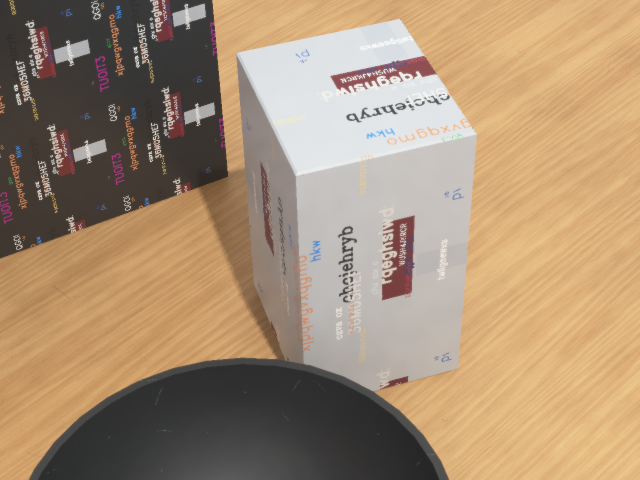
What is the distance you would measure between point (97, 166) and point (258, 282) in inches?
3.55

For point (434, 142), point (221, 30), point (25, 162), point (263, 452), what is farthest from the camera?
point (221, 30)

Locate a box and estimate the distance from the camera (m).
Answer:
(357, 202), 0.452 m

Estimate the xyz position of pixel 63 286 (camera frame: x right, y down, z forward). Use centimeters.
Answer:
(-11.1, 2.0, 57.1)

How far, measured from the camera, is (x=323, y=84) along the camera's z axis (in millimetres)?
469

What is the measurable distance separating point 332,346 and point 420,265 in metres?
0.047

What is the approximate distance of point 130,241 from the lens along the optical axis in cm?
59.1

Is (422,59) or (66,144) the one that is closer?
(422,59)

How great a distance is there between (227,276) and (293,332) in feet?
0.254

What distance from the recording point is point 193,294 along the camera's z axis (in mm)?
566

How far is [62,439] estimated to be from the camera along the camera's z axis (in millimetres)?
440

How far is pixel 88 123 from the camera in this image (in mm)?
561

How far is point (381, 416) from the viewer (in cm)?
45.0

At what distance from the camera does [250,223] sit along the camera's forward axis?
1.775ft

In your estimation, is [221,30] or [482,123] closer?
[482,123]

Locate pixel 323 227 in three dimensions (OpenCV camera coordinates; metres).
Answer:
(0.001, -0.004, 0.454)

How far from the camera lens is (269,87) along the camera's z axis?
468mm

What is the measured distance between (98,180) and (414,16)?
0.220m
